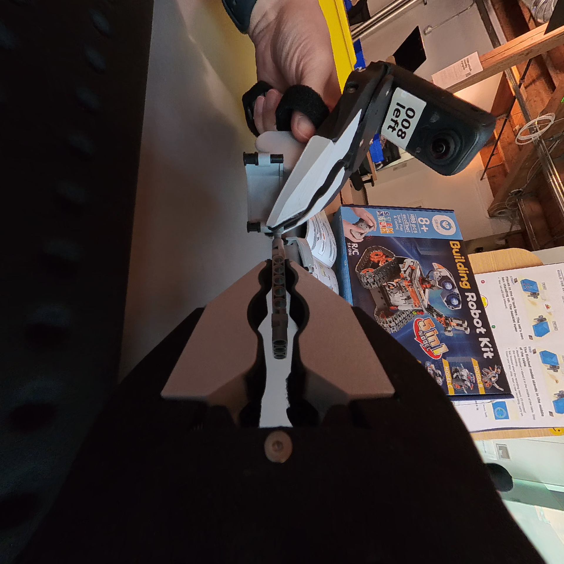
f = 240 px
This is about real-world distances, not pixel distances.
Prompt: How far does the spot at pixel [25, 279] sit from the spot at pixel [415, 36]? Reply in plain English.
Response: Around 2814 millimeters.

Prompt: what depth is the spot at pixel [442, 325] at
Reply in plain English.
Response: Approximately 363 millimeters.

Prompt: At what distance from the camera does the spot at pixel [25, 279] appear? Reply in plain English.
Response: 68 millimeters.

